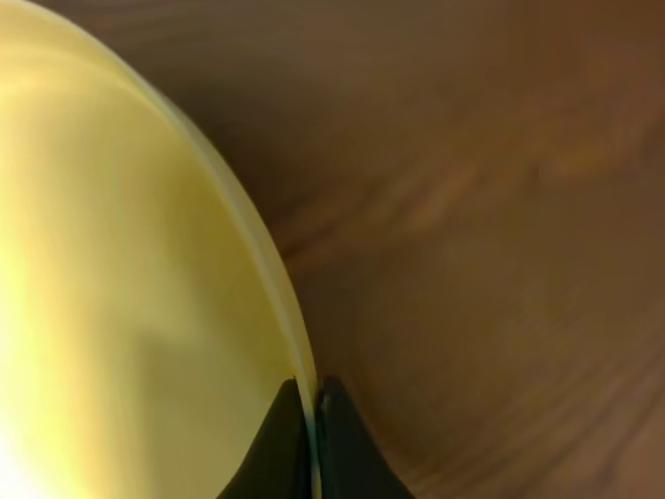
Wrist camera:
Farther one, pixel x=451, y=410 or pixel x=310, y=5?
Answer: pixel x=310, y=5
